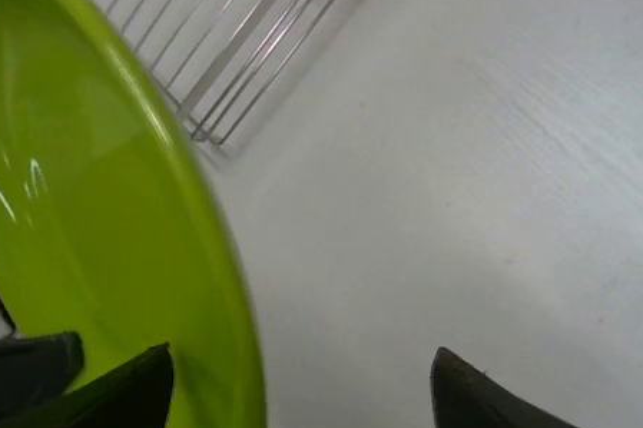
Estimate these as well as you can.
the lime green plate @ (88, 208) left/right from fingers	Left by 0.08 metres.
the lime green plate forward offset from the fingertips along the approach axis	0.06 metres.
